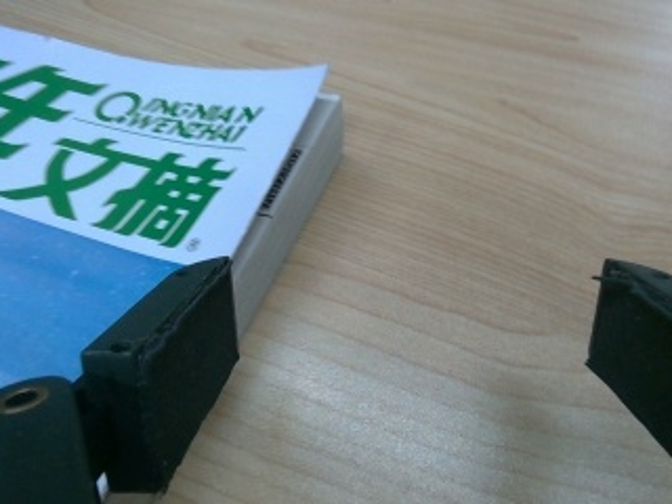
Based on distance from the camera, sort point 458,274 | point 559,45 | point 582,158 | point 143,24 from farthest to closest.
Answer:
1. point 143,24
2. point 559,45
3. point 582,158
4. point 458,274

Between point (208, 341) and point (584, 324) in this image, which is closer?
point (208, 341)

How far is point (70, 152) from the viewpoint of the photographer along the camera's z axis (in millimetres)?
149

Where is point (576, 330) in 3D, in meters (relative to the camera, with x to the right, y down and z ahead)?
(0.069, 0.023, 0.126)

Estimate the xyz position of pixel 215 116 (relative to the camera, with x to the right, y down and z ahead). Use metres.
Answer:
(-0.037, -0.043, 0.146)

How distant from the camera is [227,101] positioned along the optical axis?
149 millimetres

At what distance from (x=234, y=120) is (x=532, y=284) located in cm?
10.4

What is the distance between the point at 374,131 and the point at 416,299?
0.238ft

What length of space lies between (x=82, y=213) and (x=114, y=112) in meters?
0.043

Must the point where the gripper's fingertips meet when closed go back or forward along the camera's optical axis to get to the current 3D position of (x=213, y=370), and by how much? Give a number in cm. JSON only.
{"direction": "back", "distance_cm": 2.8}

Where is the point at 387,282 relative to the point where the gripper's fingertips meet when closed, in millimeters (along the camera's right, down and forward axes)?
(-2, 3, 27)

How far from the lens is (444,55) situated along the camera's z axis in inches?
7.77

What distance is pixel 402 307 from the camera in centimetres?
13.3

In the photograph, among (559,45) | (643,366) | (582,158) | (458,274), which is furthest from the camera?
(559,45)

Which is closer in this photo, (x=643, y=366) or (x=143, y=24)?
(x=643, y=366)

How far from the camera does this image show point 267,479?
0.365 feet

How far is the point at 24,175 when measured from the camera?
0.145m

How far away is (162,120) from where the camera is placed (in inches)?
5.97

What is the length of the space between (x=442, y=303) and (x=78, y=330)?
0.095 meters

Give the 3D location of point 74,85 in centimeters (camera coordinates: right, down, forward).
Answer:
(-9.2, -5.9, 16.8)

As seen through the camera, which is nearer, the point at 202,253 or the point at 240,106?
the point at 202,253

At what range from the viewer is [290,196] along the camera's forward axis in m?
0.136

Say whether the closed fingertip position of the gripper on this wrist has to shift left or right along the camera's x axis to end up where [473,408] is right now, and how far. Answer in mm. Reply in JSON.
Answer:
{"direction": "right", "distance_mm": 18}

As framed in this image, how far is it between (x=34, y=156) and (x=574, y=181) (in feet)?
0.585

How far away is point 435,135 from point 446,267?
58 millimetres

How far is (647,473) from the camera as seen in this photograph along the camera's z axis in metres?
0.105

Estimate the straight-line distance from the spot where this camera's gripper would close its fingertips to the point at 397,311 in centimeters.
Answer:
2.4
